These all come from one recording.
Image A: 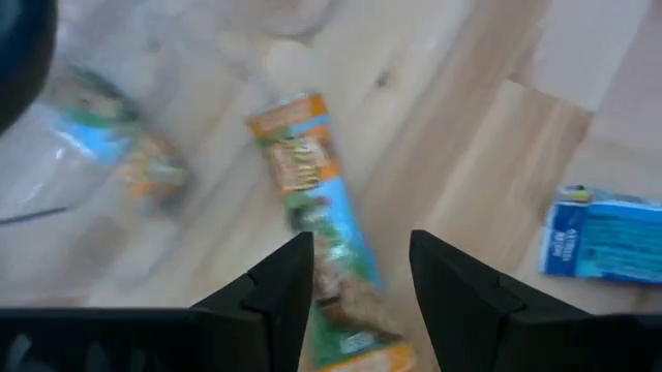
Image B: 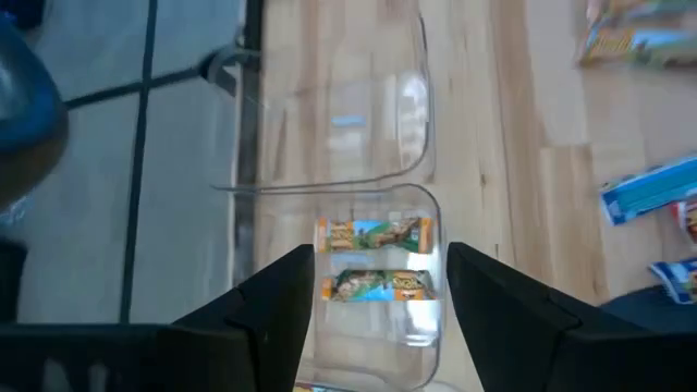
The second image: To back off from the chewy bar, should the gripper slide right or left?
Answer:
left
